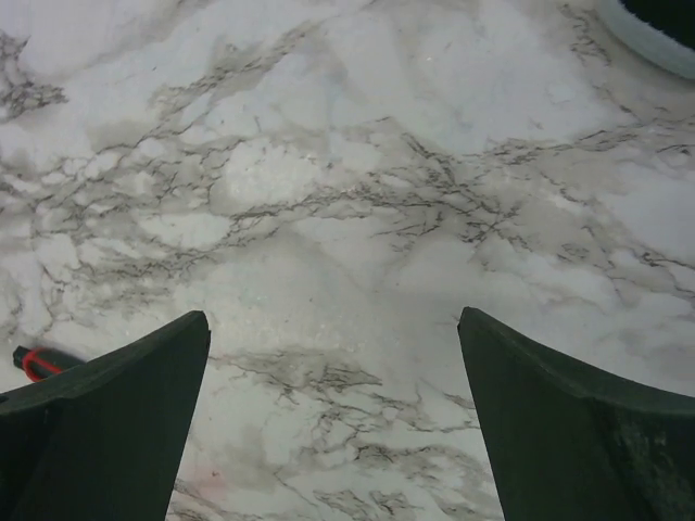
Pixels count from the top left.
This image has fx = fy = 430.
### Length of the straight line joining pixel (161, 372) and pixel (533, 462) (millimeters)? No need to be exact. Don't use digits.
Ninety-two millimetres

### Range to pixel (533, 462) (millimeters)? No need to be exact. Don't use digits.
Eighty-nine millimetres

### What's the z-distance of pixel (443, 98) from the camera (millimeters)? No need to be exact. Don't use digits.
Two hundred forty-four millimetres

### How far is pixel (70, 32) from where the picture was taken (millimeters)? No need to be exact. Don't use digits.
Three hundred nine millimetres

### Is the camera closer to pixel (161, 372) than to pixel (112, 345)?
Yes

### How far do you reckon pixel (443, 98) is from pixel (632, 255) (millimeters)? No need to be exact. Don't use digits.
One hundred thirty-five millimetres

